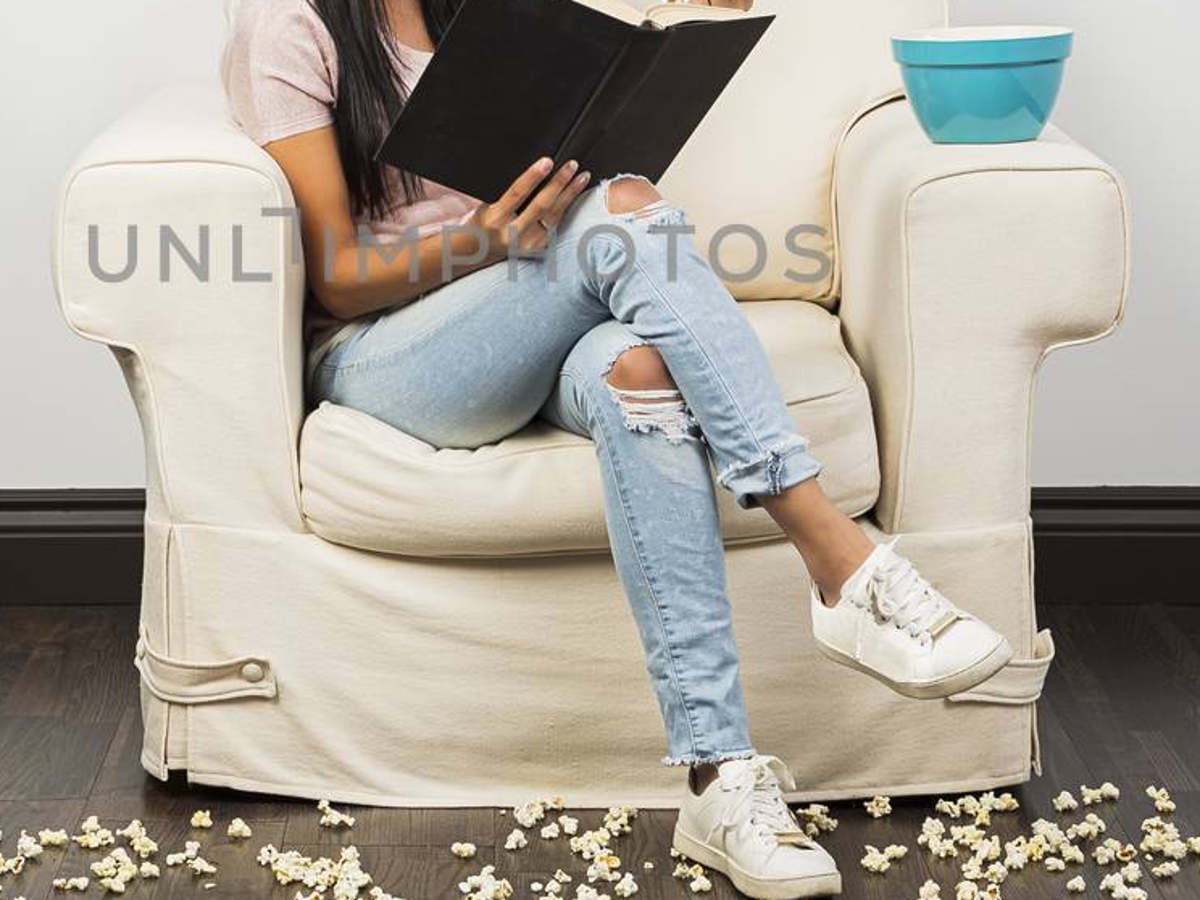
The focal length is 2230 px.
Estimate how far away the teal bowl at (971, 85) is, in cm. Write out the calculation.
Opposite edges: (891, 54), (1072, 49)
True size ≈ 18.1 cm
Apparent size = √((1072 - 891)² + (54 - 49)²) = 181 px
Distance from the camera = focal length × true size / apparent size = 2230 × 18.1 / 181 = 223.0 cm
